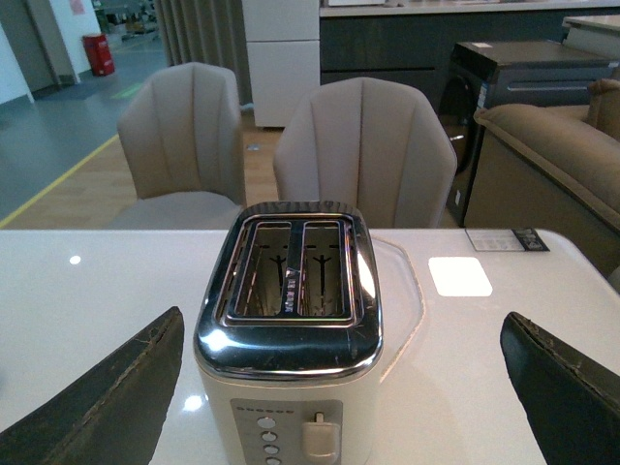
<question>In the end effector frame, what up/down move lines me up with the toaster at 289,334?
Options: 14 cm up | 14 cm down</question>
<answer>14 cm down</answer>
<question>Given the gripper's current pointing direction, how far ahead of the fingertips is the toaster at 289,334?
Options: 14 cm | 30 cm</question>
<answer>14 cm</answer>
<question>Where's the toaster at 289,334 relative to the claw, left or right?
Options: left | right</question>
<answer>left</answer>
